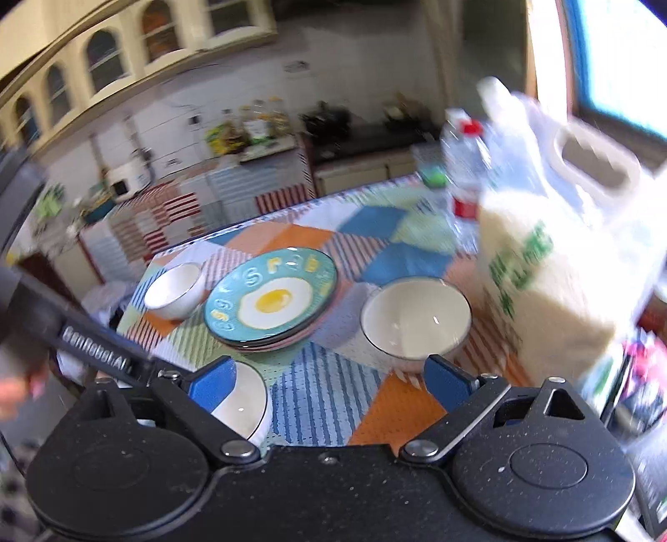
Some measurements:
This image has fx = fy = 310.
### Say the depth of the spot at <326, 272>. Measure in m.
0.44 m

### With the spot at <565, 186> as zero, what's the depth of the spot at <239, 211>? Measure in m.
1.23 m

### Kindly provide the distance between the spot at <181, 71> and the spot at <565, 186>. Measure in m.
1.81 m

